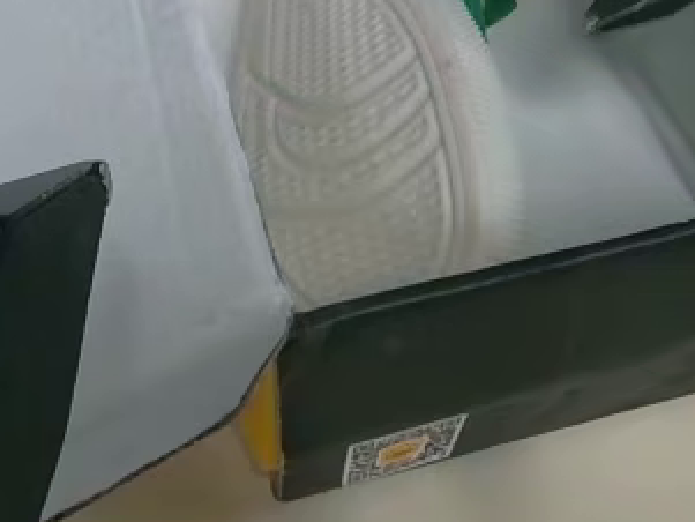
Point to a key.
I don't see a key.
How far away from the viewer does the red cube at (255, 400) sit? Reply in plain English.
I can't find the red cube in this picture.
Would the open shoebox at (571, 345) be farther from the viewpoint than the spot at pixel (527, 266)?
yes
